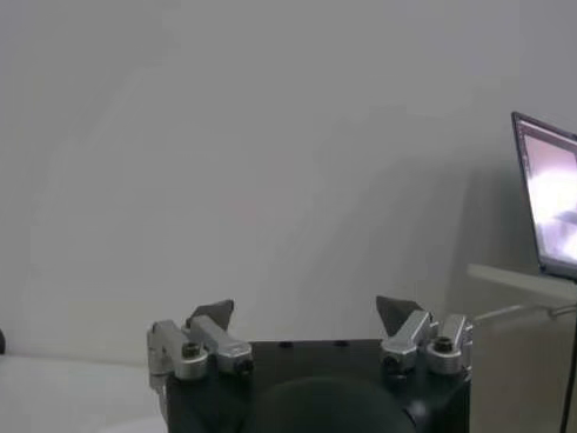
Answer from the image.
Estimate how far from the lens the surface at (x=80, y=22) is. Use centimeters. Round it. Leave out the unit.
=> 49
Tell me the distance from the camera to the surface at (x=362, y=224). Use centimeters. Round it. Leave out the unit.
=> 62
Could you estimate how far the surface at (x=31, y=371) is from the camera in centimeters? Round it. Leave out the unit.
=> 44
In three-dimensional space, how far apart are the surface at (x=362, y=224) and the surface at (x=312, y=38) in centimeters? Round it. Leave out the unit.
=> 30
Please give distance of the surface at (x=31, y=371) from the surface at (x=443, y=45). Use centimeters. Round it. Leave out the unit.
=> 77
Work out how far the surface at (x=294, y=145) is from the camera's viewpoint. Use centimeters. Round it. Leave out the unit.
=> 58
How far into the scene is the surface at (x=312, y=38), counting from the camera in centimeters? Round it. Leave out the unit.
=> 58
